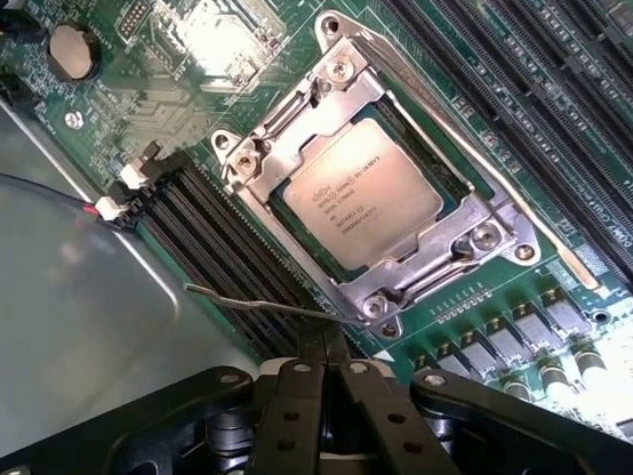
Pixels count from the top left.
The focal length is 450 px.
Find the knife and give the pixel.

no knife in this image

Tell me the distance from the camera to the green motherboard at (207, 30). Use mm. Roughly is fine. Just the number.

156

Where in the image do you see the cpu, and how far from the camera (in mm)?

(379, 195), 146mm

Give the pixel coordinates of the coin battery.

(72, 51)

